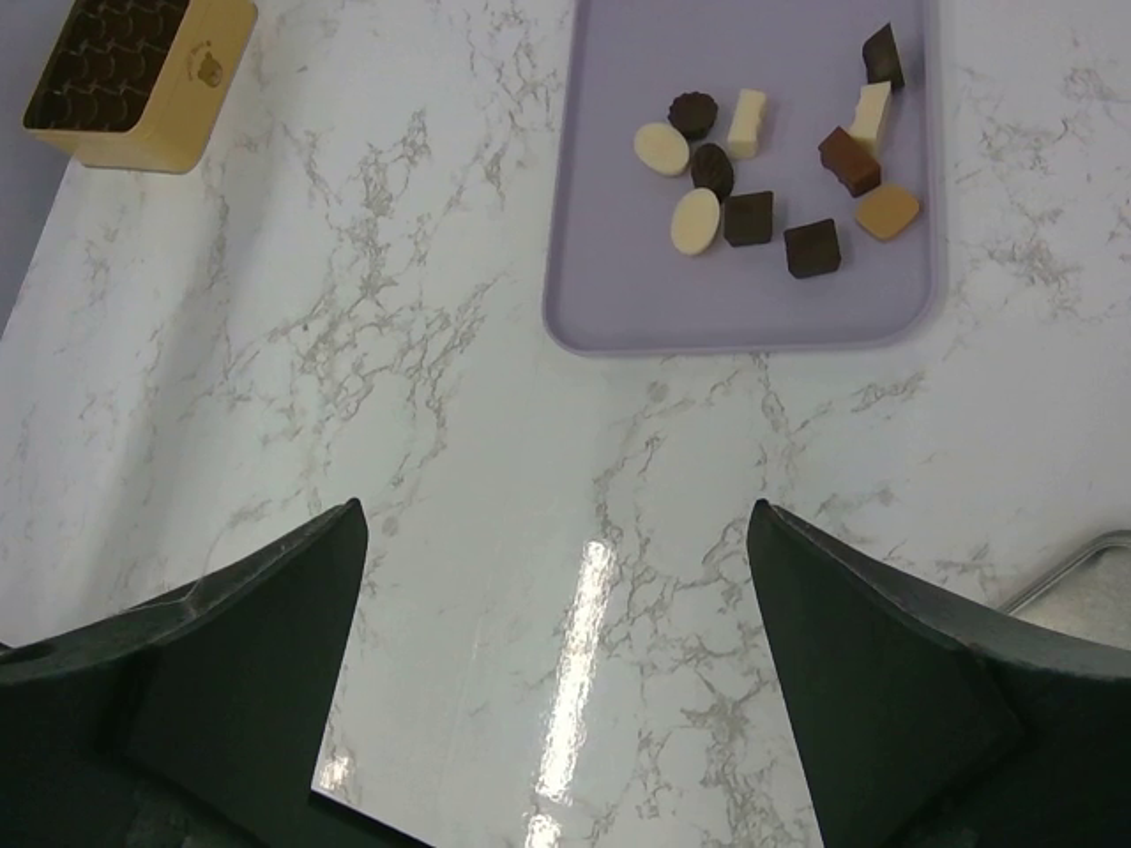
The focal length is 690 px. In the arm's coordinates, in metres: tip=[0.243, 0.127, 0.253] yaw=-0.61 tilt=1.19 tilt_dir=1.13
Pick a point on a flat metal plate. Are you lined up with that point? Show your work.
Flat metal plate: pixel (1080, 580)
Where the gripper would land if lowered vertically: (730, 587)
Error right in the picture ≈ 0.155 m
Error up in the picture ≈ -0.002 m
Picture right, in the arm's axes = (cos(yaw), sin(yaw)) = (cos(-0.61), sin(-0.61)) = (0.820, -0.573)
Picture up, in the arm's axes = (-sin(yaw), cos(yaw)) = (0.573, 0.820)
Move = error right * picture right + error up * picture up = 0.155 * (0.820, -0.573) + (-0.002) * (0.573, 0.820) = (0.126, -0.090) m
Target = tip + move = (0.243, 0.127) + (0.126, -0.090) = (0.369, 0.037) m
Length of the move = sqrt(0.126^2 + (-0.090)^2) = 0.155 m
Lined up (within 0.02 m)? 0.155 >= 0.02, so no
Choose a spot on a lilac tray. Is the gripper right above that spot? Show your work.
Lilac tray: pixel (743, 301)
Where the gripper would land if lowered vertically: (730, 587)
Error right in the picture ≈ 0.020 m
Error up in the picture ≈ 0.159 m
Picture right, in the arm's axes = (cos(yaw), sin(yaw)) = (cos(-0.61), sin(-0.61)) = (0.820, -0.573)
Picture up, in the arm's axes = (-sin(yaw), cos(yaw)) = (0.573, 0.820)
Move = error right * picture right + error up * picture up = 0.020 * (0.820, -0.573) + 0.159 * (0.573, 0.820) = (0.108, 0.119) m
Target = tip + move = (0.243, 0.127) + (0.108, 0.119) = (0.351, 0.246) m
Length of the move = sqrt(0.108^2 + 0.119^2) = 0.161 m
Lined up (within 0.02 m)? 0.161 >= 0.02, so no
